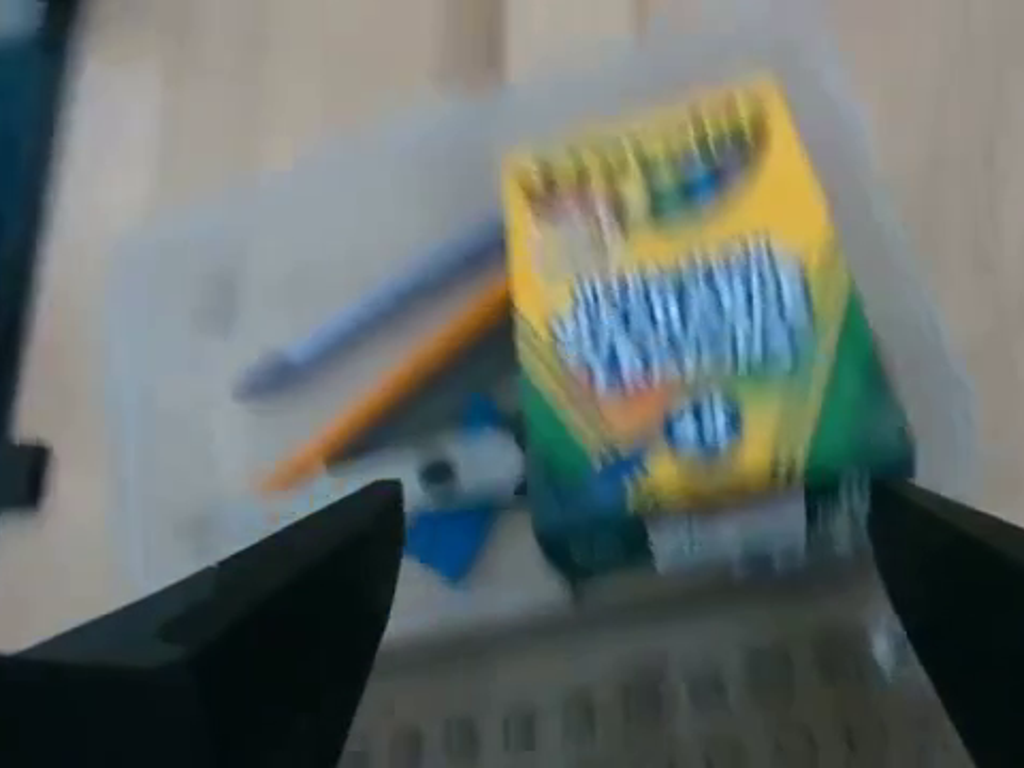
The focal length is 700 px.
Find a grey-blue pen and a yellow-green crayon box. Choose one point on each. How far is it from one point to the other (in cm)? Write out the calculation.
Grey-blue pen: pixel (289, 363), depth ≈ 22.5 cm
Yellow-green crayon box: pixel (700, 361), depth ≈ 14.4 cm
Offset in the image plane ≈ 11.9 cm
Depth offset = 22.5 − 14.4 = 8.1 cm
Distance = √(offset in the image plane² + depth offset²) = √(11.9² + 8.1²) = 14.4 cm
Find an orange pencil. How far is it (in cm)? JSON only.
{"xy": [487, 310], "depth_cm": 20.9}
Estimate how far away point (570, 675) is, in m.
0.17
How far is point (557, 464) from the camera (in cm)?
14.6
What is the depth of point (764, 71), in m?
0.21
